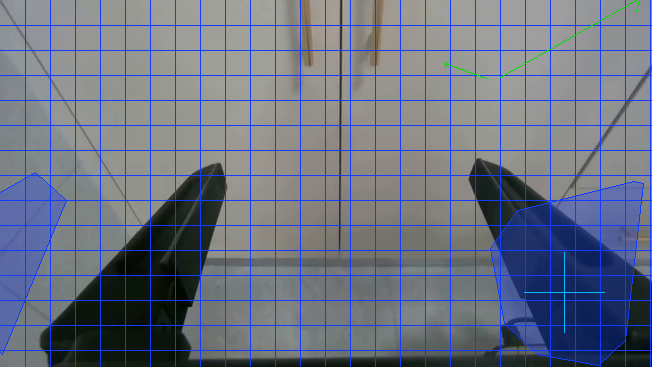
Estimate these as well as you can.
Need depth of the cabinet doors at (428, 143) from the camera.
about 48 centimetres

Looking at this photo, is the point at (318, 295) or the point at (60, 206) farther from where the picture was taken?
the point at (318, 295)

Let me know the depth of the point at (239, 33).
about 37 centimetres

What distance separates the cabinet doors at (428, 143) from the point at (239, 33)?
about 29 centimetres

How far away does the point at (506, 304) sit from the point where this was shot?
about 72 centimetres

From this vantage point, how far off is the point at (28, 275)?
about 44 centimetres

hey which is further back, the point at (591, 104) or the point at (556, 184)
the point at (556, 184)

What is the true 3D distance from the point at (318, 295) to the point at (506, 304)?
about 41 centimetres

